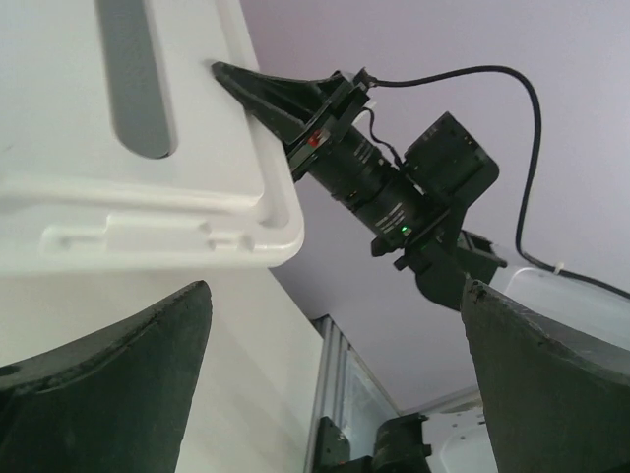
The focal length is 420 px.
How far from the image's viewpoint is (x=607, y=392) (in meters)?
0.064

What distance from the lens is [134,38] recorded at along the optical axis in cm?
27.6

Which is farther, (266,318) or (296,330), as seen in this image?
(296,330)

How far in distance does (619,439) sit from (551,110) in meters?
0.636

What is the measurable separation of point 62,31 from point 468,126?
1.702 feet

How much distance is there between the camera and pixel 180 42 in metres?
0.304

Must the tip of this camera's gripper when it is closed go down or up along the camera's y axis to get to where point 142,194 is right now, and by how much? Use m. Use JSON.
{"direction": "up", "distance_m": 0.041}

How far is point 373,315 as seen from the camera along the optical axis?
2.534ft

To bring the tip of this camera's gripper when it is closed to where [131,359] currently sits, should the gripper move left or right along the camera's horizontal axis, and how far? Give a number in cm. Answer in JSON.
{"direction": "left", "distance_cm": 4.7}

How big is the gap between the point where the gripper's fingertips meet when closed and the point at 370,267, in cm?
58.6

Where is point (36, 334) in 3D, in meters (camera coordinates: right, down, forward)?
(-0.200, 0.071, 0.315)

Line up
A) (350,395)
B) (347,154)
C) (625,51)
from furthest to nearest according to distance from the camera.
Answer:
(350,395) → (625,51) → (347,154)

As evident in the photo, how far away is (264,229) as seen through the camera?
0.292 meters

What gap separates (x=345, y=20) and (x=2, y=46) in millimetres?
441

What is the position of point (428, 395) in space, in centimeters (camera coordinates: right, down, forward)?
(23.3, 32.5, 84.8)

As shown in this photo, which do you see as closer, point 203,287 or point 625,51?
point 203,287

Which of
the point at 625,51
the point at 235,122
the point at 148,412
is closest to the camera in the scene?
the point at 148,412

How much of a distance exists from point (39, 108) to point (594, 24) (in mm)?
632

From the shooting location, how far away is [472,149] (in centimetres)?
33.5

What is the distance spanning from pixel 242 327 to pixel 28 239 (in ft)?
1.190

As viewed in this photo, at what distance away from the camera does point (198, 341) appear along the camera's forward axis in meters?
0.135

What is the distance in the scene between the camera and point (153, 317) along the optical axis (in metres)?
0.107

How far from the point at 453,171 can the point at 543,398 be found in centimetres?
27.9

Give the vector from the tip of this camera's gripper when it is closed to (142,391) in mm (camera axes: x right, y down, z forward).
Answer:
(-47, 17, -50)

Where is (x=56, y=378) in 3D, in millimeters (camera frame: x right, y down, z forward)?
(-42, 23, 71)

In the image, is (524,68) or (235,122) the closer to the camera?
(235,122)

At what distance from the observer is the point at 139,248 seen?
224 mm
